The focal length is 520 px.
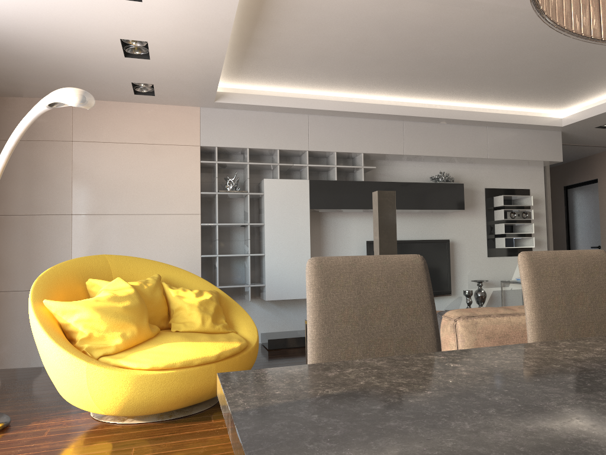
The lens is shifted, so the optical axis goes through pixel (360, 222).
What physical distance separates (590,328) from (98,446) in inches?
97.9

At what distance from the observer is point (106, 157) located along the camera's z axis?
501 cm

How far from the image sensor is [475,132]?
641 centimetres

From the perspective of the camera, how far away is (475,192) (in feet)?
22.3

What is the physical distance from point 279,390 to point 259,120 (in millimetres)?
4989

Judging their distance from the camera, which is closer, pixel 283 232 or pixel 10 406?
pixel 10 406

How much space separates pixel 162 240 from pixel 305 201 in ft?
4.92

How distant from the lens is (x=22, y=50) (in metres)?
3.78

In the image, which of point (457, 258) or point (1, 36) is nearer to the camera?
point (1, 36)

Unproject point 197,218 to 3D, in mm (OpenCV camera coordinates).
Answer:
(-1645, -34, 5257)

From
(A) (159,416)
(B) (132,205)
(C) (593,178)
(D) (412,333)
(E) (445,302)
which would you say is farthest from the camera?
(C) (593,178)

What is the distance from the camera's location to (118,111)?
5.08m

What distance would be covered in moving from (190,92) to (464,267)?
3.88 m

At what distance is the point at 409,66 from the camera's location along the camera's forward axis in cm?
483

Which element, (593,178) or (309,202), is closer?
(309,202)

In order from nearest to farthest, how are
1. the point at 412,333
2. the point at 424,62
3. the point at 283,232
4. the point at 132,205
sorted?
the point at 412,333 < the point at 424,62 < the point at 132,205 < the point at 283,232

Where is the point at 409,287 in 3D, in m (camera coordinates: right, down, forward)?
(0.14, 0.19, 1.50)

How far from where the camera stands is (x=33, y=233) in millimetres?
4819

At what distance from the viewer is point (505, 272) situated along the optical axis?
687 centimetres

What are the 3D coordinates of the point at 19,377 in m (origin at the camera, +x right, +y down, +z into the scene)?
(-2.86, 1.30, 4.37)

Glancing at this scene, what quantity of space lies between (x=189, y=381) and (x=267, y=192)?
2.75 m

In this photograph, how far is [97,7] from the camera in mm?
3177

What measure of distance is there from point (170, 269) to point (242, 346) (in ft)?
3.41
